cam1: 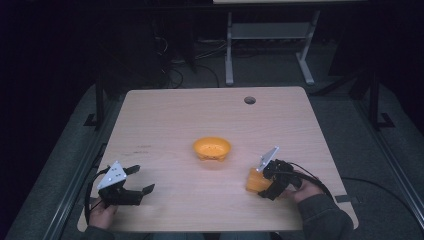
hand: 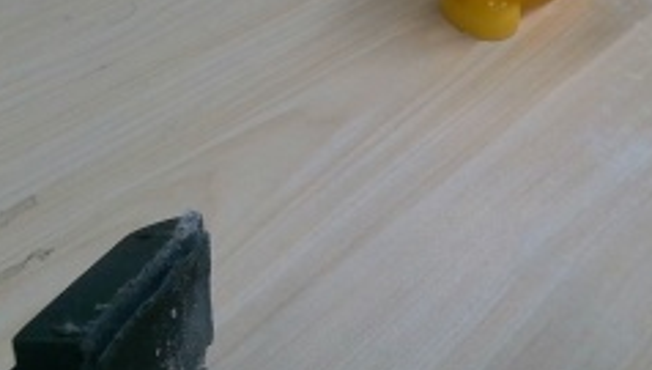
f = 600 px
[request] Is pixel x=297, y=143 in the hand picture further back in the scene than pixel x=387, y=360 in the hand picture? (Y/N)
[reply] Y
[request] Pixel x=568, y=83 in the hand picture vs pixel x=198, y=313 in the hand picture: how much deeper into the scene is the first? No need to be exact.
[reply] approx. 152 mm
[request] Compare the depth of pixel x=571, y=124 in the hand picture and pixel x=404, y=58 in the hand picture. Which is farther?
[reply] pixel x=404, y=58 in the hand picture
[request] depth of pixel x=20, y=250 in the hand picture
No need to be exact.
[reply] approx. 216 mm
